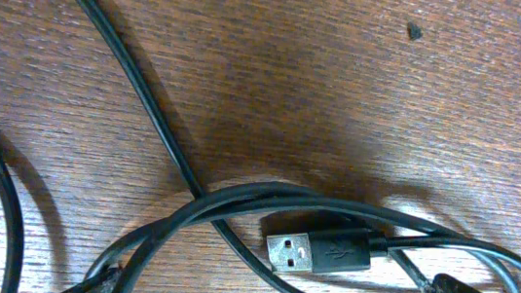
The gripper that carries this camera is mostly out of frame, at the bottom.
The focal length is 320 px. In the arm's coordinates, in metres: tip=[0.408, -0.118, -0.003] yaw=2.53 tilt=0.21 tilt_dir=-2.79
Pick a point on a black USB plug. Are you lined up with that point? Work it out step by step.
Black USB plug: pixel (329, 251)
Spot straight below the gripper: (278, 275)
Gap right in the picture ≈ 0.015 m
Gap up in the picture ≈ 0.010 m
Picture right, in the arm's axes = (cos(yaw), sin(yaw)) = (cos(2.53), sin(2.53)) = (-0.819, 0.574)
Picture up, in the arm's axes = (-sin(yaw), cos(yaw)) = (-0.574, -0.819)
Move = gap right × picture right + gap up × picture up = 0.015 × (-0.819, 0.574) + 0.010 × (-0.574, -0.819) = (-0.018, 0.000) m
New position = tip + move = (0.408, -0.118) + (-0.018, 0.000) = (0.390, -0.118) m
Distance to move = √((-0.018)² + 0.000²) = 0.018 m
Lined up (within 0.02 m)? 0.018 < 0.02, so yes
